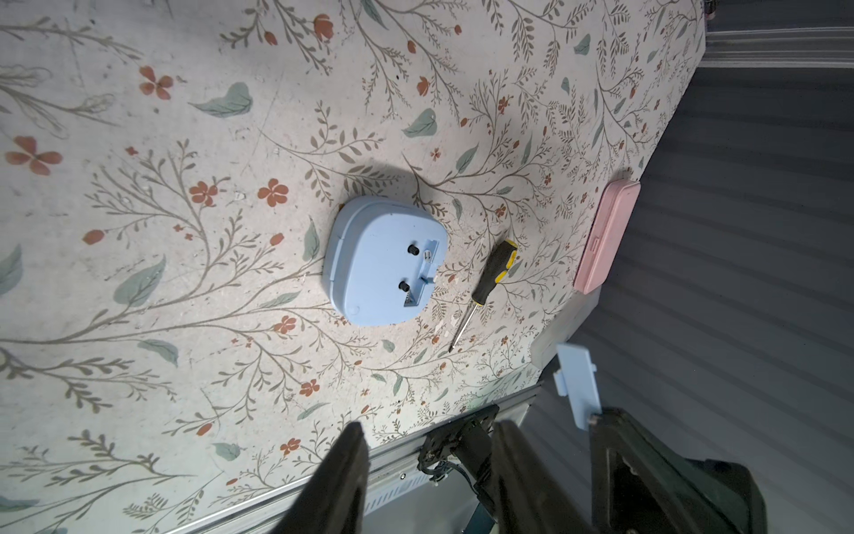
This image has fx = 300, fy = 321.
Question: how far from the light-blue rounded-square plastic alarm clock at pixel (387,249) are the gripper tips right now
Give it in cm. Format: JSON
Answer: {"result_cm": 13}

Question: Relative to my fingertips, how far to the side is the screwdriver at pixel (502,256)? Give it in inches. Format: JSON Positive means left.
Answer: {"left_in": -4}

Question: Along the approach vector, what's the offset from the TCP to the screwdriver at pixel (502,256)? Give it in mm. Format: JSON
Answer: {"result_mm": 256}

